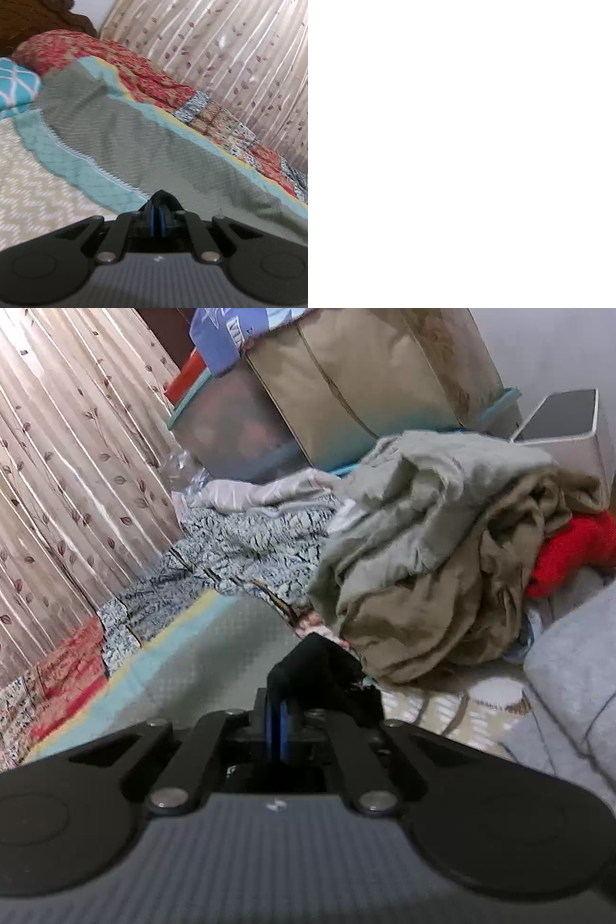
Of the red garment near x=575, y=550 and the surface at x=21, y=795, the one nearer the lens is the surface at x=21, y=795.
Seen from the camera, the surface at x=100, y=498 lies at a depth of 991 mm.
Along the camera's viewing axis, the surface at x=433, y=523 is 219 mm out.
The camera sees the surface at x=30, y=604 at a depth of 895 mm.
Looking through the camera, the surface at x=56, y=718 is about 519 mm away.
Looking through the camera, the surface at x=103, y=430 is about 940 mm away.
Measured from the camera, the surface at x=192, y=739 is 79 mm away.
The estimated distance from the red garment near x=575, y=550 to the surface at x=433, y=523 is 119 mm.
